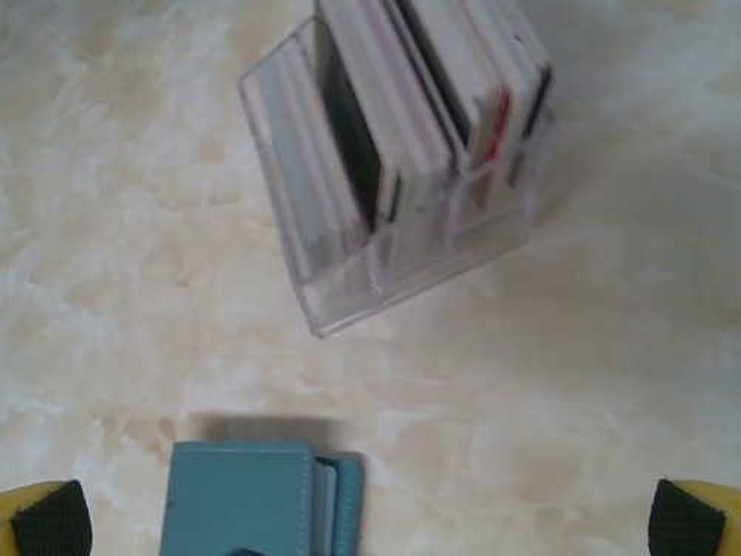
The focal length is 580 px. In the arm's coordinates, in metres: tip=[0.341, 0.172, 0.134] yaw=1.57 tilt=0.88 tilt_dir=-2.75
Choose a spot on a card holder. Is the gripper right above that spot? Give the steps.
Card holder: at (264, 516)
Going straight down, the gripper lands at: (516, 503)
Offset right in the picture ≈ -0.089 m
Offset up in the picture ≈ -0.005 m
Picture right, in the arm's axes = (cos(yaw), sin(yaw)) = (cos(1.57), sin(1.57)) = (0.001, 1.000)
Picture up, in the arm's axes = (-sin(yaw), cos(yaw)) = (-1.000, 0.001)
Move = offset right × picture right + offset up × picture up = -0.089 × (0.001, 1.000) + (-0.005) × (-1.000, 0.001) = (0.005, -0.089) m
Goal = tip + move = (0.341, 0.172) + (0.005, -0.089) = (0.346, 0.083) m
Distance to move = √(0.005² + (-0.089)²) = 0.089 m
Lined up (within 0.02 m)? 0.089 ≥ 0.02, so no
